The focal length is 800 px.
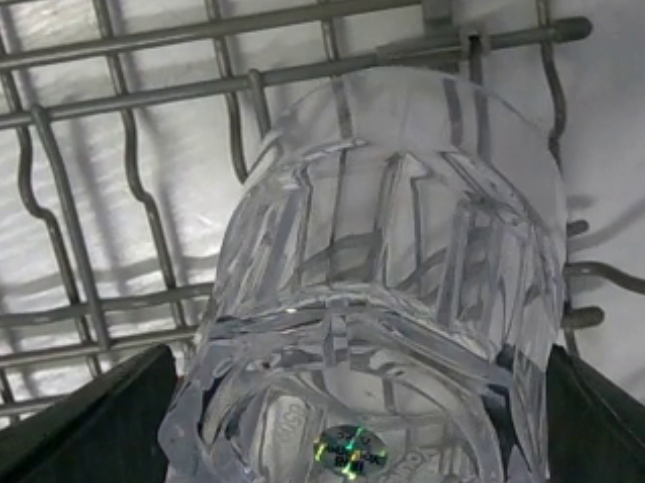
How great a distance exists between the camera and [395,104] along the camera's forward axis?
0.20 metres

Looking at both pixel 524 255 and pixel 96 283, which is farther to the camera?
pixel 96 283

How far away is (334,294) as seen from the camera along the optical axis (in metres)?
0.14

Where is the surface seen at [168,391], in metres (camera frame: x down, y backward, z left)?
(0.026, -0.141, 0.027)

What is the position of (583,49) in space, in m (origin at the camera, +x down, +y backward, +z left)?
(-0.053, -0.217, -0.072)

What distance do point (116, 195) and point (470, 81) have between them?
0.10 meters

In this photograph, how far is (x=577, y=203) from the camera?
0.23 m

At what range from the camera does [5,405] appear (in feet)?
0.82

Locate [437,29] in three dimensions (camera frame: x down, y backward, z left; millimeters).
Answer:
(-57, -214, -31)

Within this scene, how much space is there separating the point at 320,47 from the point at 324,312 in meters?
0.11

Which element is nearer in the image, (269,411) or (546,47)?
(269,411)

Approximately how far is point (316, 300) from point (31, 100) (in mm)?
128

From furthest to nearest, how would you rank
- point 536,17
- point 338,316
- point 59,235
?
point 59,235, point 536,17, point 338,316

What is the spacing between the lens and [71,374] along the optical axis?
0.25 meters

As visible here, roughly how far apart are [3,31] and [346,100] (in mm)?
94

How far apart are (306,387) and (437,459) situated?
2.5cm

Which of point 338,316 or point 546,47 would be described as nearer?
point 338,316

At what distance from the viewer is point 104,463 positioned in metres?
0.09

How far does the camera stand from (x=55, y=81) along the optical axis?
0.22m

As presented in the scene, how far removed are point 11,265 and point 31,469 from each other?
16.0cm

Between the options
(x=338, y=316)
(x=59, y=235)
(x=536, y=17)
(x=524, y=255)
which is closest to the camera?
(x=338, y=316)

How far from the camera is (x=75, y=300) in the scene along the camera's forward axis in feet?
0.80

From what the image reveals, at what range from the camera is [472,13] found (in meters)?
0.21
